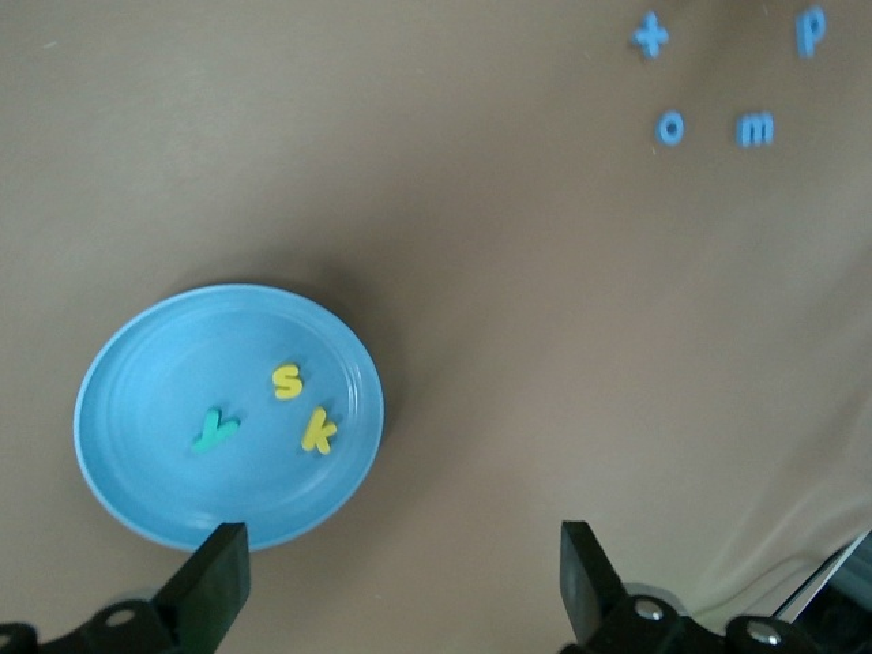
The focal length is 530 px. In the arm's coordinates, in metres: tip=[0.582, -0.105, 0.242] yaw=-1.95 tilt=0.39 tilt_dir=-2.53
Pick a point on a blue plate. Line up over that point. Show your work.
Blue plate: at (188, 443)
Spot straight below the gripper: (319, 331)
Gap right in the image ≈ -0.097 m
Gap up in the image ≈ -0.073 m
Image right, in the arm's axes = (cos(yaw), sin(yaw)) = (cos(-1.95), sin(-1.95)) = (-0.370, -0.929)
Image up, in the arm's axes = (-sin(yaw), cos(yaw)) = (0.929, -0.370)
Move = gap right × image right + gap up × image up = -0.097 × (-0.370, -0.929) + (-0.073) × (0.929, -0.370) = (-0.032, 0.117) m
New position = tip + move = (0.582, -0.105) + (-0.032, 0.117) = (0.550, 0.012) m
Length of the move = √((-0.032)² + 0.117²) = 0.121 m
Lined up before the move (within 0.02 m)? 0.121 ≥ 0.02, so no
